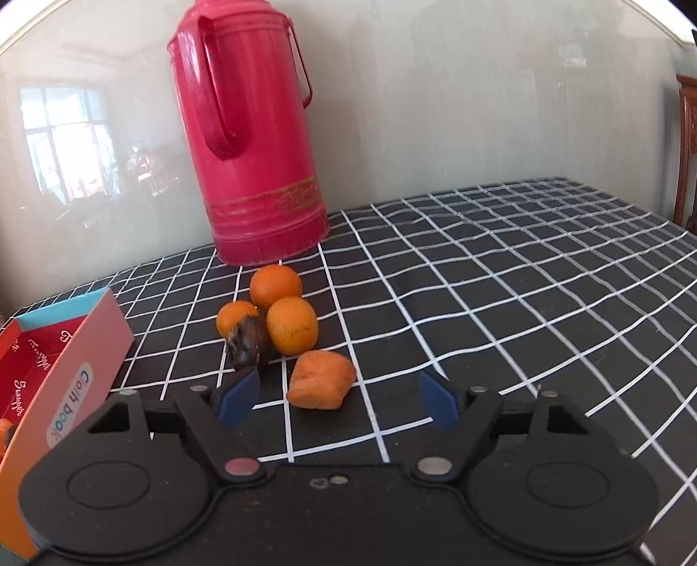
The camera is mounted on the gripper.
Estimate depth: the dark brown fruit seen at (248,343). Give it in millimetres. 192 millimetres
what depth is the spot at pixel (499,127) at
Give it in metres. 0.487 metres
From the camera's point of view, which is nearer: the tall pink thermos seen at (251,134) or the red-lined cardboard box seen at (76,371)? the red-lined cardboard box
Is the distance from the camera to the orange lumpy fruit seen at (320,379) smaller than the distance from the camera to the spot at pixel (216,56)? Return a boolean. true
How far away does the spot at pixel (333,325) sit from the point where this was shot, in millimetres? 239 millimetres
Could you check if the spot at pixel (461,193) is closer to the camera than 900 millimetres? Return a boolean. true
